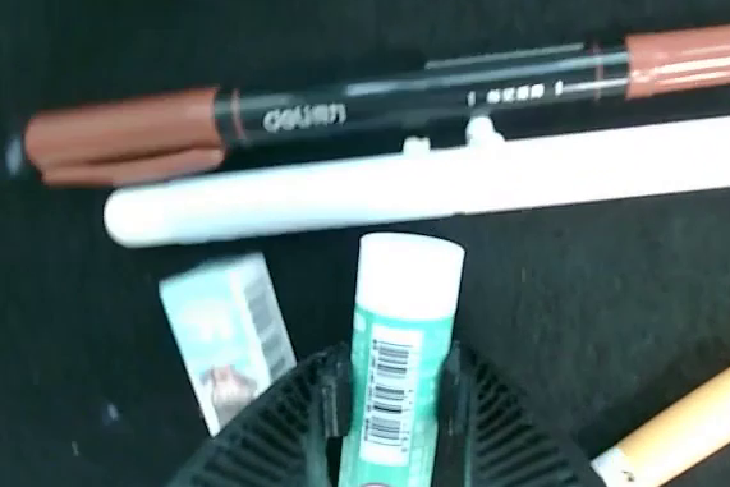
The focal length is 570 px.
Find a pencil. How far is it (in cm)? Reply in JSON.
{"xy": [716, 410], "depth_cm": 12.4}
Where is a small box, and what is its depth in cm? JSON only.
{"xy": [230, 327], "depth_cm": 12.6}
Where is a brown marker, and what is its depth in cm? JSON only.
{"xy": [385, 102], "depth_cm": 11.3}
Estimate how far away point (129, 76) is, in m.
0.122
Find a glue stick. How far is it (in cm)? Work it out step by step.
Pixel: (398, 321)
Edge pixels: (352, 409), (436, 417)
Span in pixels = sqrt((436 - 352)^2 + (417 - 409)^2) = 84 px
True span: about 1.8 cm
Distance from the camera = focal length * true span / span in pixels = 570 * 1.8 / 84 = 12.2 cm
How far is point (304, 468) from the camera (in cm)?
9.7
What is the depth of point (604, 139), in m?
0.110
